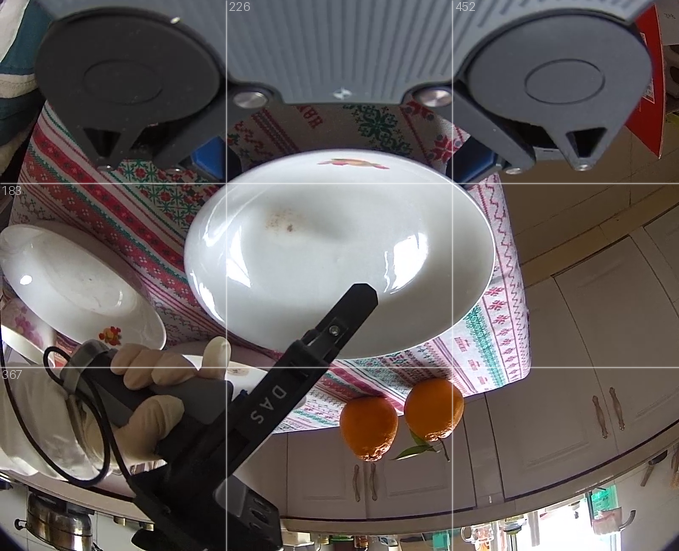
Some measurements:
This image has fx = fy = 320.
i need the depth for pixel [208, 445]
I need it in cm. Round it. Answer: 12 cm
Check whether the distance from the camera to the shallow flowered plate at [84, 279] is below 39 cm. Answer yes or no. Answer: Yes
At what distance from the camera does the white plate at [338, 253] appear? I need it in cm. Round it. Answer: 19 cm
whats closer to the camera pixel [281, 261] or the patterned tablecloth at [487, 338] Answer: Pixel [281, 261]
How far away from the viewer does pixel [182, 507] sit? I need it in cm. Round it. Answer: 11 cm
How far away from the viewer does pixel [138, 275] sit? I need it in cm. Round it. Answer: 21 cm
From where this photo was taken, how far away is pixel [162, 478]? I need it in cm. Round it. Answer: 12 cm
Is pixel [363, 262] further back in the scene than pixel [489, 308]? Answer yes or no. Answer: No
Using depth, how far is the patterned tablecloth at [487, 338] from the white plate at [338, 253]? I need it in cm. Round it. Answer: 21 cm
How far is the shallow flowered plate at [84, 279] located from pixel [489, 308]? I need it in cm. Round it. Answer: 36 cm
